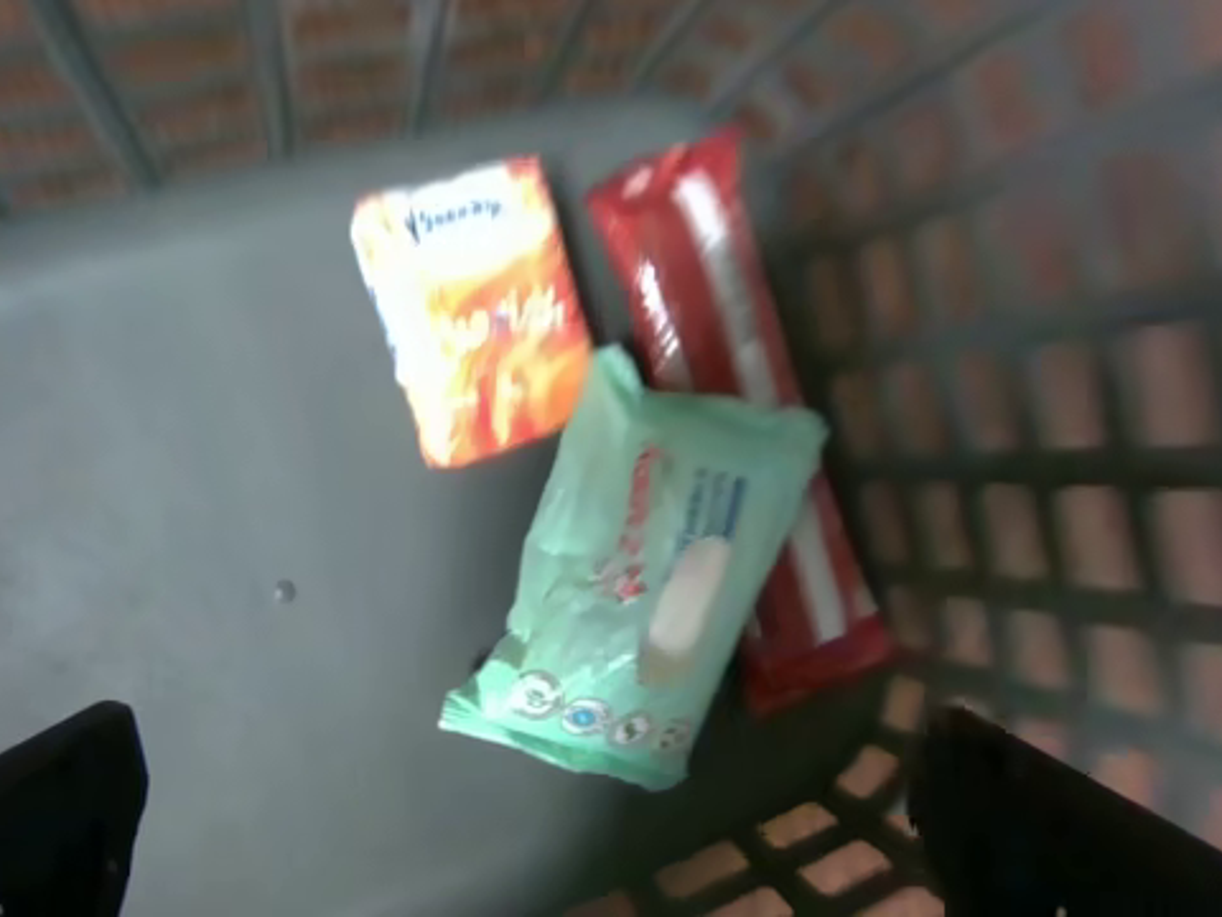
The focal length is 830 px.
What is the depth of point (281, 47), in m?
0.17
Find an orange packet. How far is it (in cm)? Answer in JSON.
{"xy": [467, 306], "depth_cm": 21.9}
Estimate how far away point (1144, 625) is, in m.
0.19
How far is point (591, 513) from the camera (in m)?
0.23
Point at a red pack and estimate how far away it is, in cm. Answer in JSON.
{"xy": [709, 230], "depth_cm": 25.1}
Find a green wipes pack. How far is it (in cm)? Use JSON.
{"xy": [658, 574], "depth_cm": 23.1}
